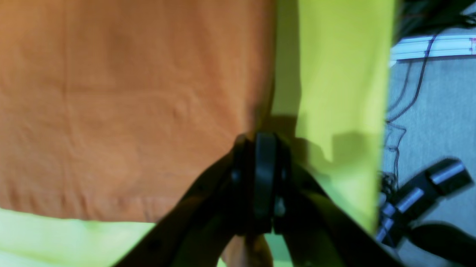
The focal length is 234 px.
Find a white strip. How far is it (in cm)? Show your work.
Position in the image: (446, 46)
Edges: (444, 35), (446, 56)
Size in the image = √((446 − 444)² + (56 − 35)²) = 21 px
Actual size ≈ 6.6 cm
Depth = focal length × actual size ÷ size in the image = 234 × 6.6 ÷ 21 = 73.5 cm
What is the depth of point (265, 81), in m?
0.15
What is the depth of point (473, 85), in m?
0.73
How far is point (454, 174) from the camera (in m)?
0.75
